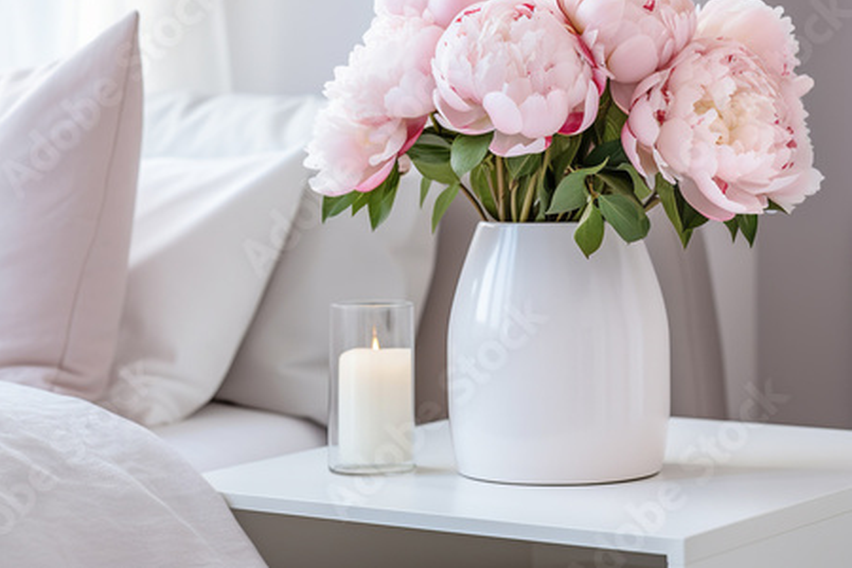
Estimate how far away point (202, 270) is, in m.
2.388
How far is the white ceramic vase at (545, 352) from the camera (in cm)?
188.6
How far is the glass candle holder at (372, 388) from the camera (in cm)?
197.0
